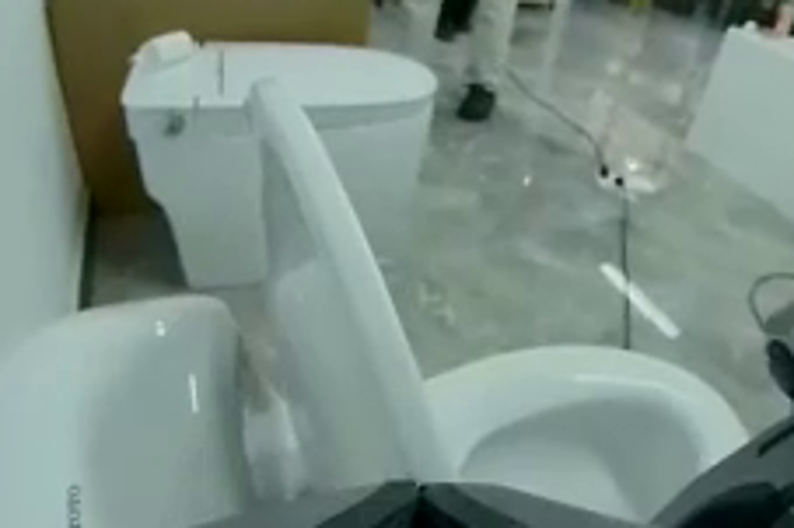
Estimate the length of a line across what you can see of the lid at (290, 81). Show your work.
Real span ≈ 64.6 cm
Endpoints: (131, 75), (435, 88)
Apparent span = sqrt((435 - 131)^2 + (88 - 75)^2) = 304 px
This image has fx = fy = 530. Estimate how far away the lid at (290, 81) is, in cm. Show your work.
Distance from the camera = focal length * real span / apparent span = 530 * 64.6 / 304 = 112.6 cm
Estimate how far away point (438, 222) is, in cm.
154.2
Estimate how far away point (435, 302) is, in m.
1.274
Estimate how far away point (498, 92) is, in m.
2.441
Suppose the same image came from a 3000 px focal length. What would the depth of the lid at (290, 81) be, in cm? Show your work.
Distance from the camera = focal length * real span / apparent span = 3000 * 64.6 / 304 = 637.5 cm
